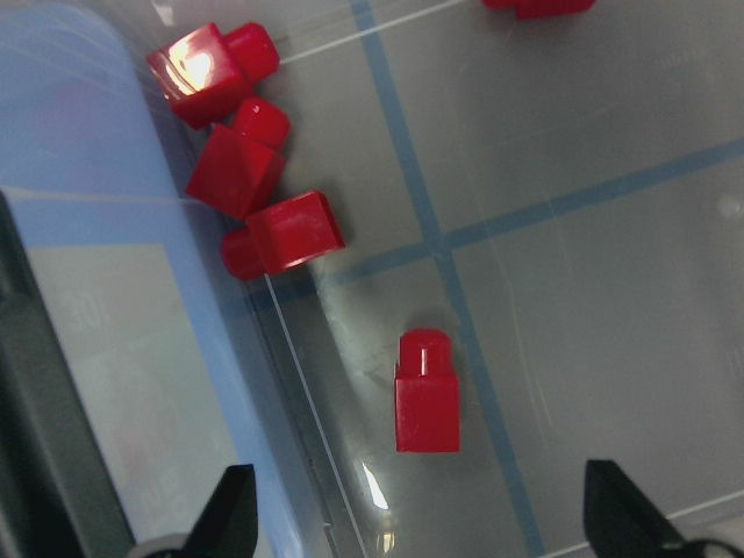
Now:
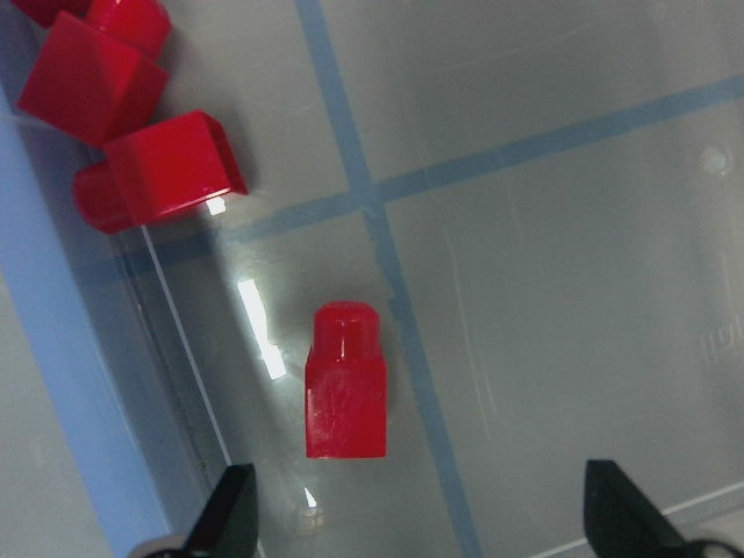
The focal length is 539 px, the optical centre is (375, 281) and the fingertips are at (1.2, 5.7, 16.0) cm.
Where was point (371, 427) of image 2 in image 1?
[447, 428]
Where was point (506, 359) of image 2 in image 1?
[557, 375]
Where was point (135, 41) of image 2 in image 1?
[266, 141]
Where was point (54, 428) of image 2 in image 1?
[221, 424]
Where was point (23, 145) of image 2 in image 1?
[186, 218]
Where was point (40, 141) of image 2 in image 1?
[194, 214]
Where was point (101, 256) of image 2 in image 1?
[235, 296]
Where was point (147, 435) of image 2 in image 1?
[271, 435]
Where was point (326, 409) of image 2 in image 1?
[411, 414]
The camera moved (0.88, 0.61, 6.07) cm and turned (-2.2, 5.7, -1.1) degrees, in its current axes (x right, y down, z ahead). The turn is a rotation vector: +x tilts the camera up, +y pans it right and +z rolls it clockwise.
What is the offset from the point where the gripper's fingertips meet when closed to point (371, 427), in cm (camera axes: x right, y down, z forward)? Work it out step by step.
In image 1: (447, 428)
Lens distortion: small
With the camera's turn undone = (447, 428) rotated by (2.2, -5.7, 1.1) degrees = (390, 406)
Parallax in y = 406 - 427 = -21 px
Pixels from centre = 406 - 281 = 125 px
Depth = (focal length · move down - pixels from centre · move ahead) / parallax = (539 · 0.61 - 125 · 6.07) / (-21) = (328.79 - 758.75) / (-21) = -429.96 / (-21) = 20.5 cm
Right of the camera = (x - centre x) · depth / focal length = (371 - 375) · 20.5 / 539 = -0.2 cm
Down from the camera = (y - centre y) · depth / focal length = (427 - 281) · 20.5 / 539 = 5.6 cm
From the fingertips = (right, down, depth) - fingertips = (-0.2, 5.6, 20.5) - (1.2, 5.7, 16.0) = (-1.4, -0.1, 4.5) cm
If I closed now, would that point be between the fingertips? no
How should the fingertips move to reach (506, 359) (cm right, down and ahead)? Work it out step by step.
In image 1: (557, 375)
Lens distortion: small
With the camera's turn undone = (557, 375) rotated by (2.2, -5.7, 1.1) degrees = (497, 354)
Parallax in x = 497 - 506 = -9 px, too small to triangulate
Depth by eye ≈ 24.5 cm
Right of the camera = (x - centre x) · depth / focal length = (506 - 375) · 24.5 / 539 = 6.0 cm
Down from the camera = (y - centre y) · depth / focal length = (359 - 281) · 24.5 / 539 = 3.5 cm
From the fingertips = (right, down, depth) - fingertips = (6.0, 3.5, 24.5) - (1.2, 5.7, 16.0) = (4.8, -2.2, 8.5) cm
If I closed now, would that point be between the fingertips? no
